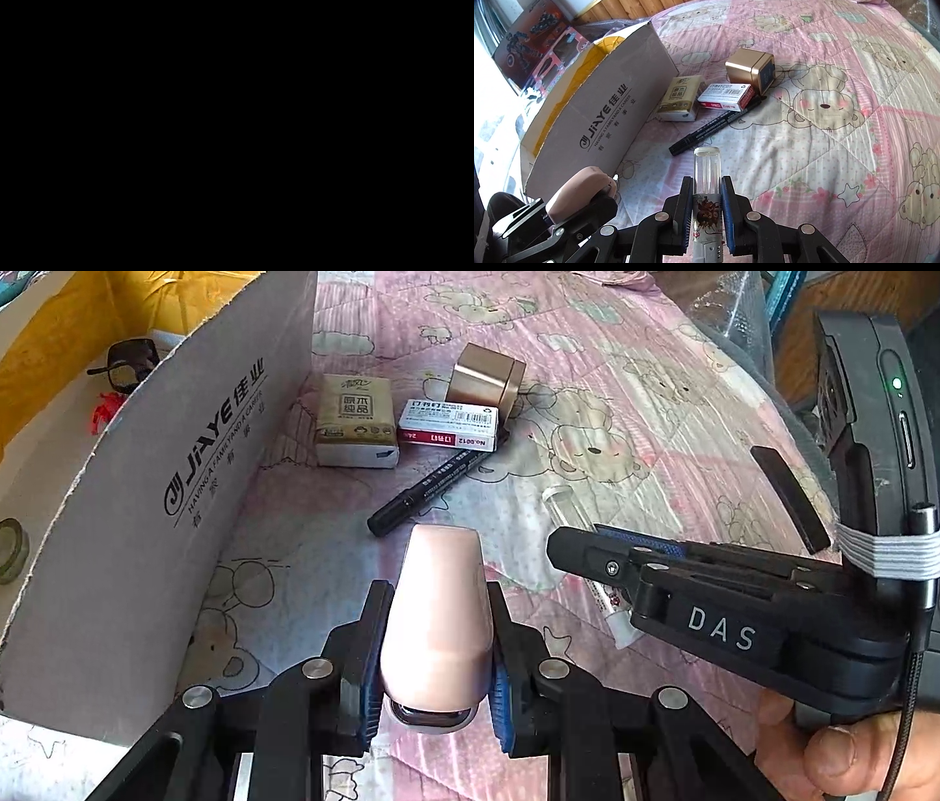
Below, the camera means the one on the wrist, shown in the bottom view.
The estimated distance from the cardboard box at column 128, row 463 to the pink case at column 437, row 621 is 0.11 m.
